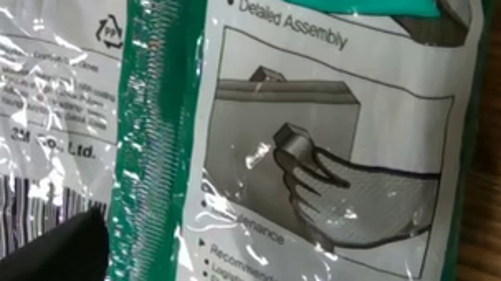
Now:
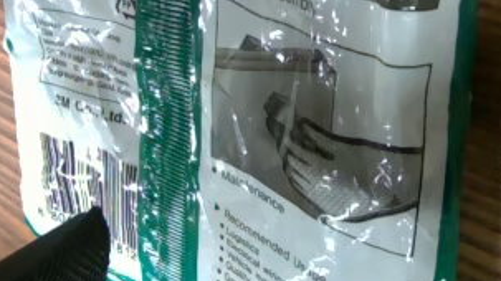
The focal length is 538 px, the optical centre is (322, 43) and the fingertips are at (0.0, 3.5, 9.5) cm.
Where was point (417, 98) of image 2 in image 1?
[439, 127]
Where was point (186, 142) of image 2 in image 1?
[170, 176]
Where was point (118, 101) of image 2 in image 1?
[89, 134]
